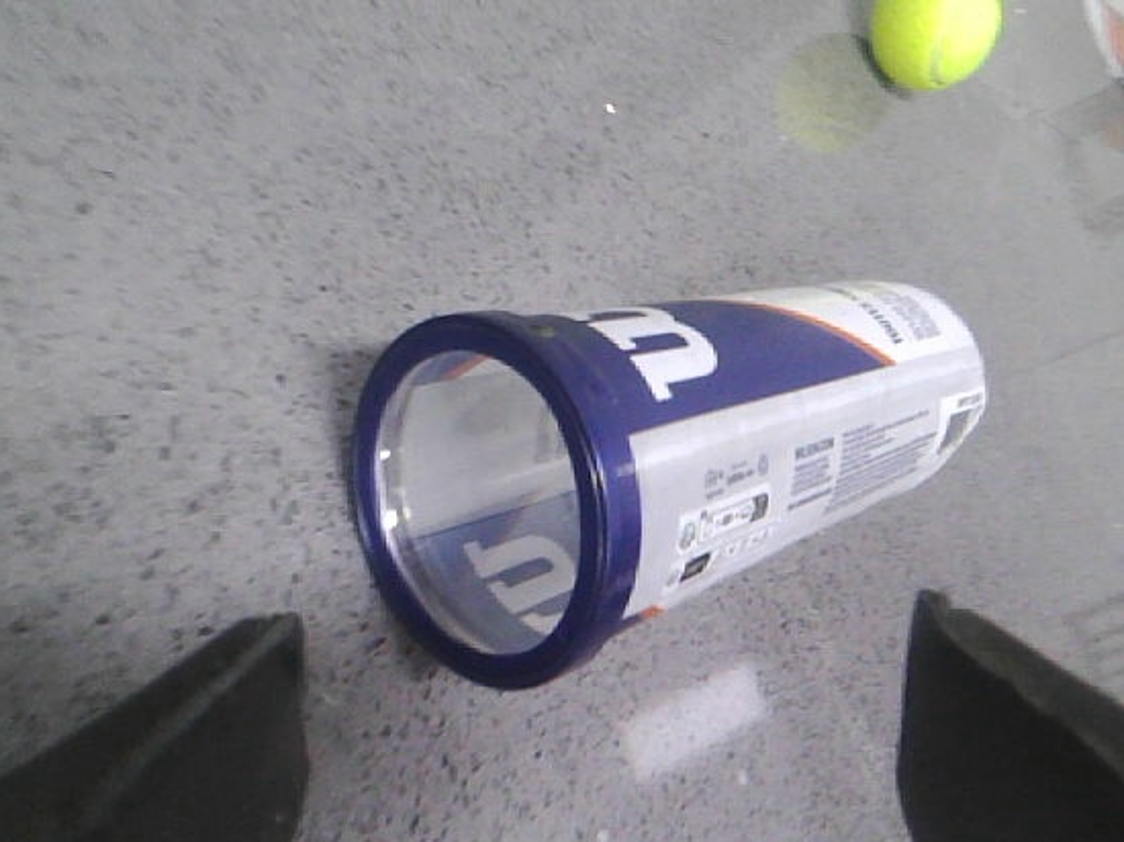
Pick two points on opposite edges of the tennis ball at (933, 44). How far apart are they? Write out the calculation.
Real span ≈ 6.1 cm
Edges: (873, 44), (992, 44)
Span in the image = 992 − 873 = 119 px
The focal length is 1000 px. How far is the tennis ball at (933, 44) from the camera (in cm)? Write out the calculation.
Depth = focal length × real span / span in the image = 1000 × 6.1 / 119 = 51.3 cm
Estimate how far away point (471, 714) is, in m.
0.236
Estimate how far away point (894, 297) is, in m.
0.314
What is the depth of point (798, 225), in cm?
43.4
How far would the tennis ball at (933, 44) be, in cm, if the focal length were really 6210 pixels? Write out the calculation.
Depth = focal length × real span / span in the image = 6210 × 6.1 / 119 = 318.3 cm
